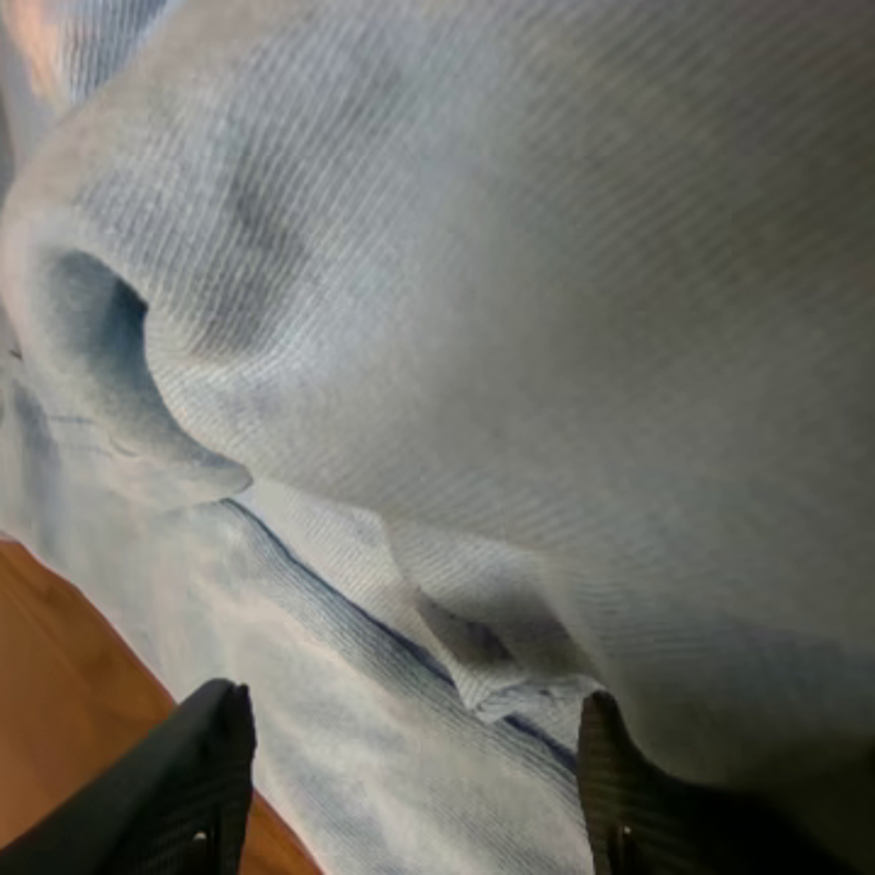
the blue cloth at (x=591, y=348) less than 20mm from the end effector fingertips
nope
